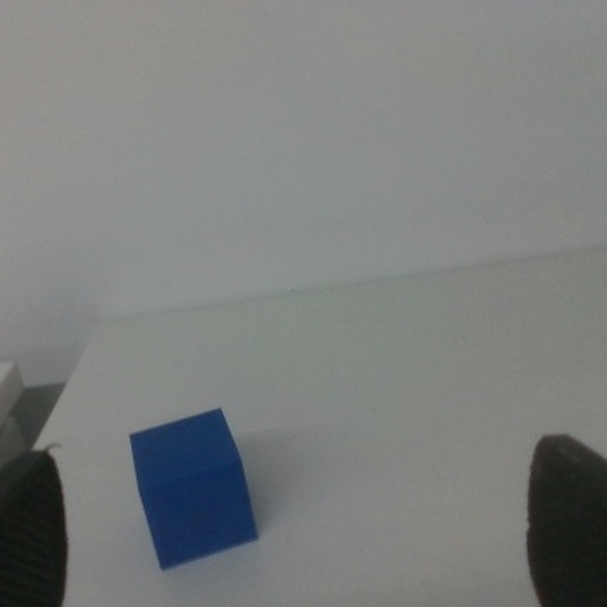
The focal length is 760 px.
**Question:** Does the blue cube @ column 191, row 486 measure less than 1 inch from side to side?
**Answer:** Nope

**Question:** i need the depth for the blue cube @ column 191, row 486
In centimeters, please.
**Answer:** 35.9 centimeters

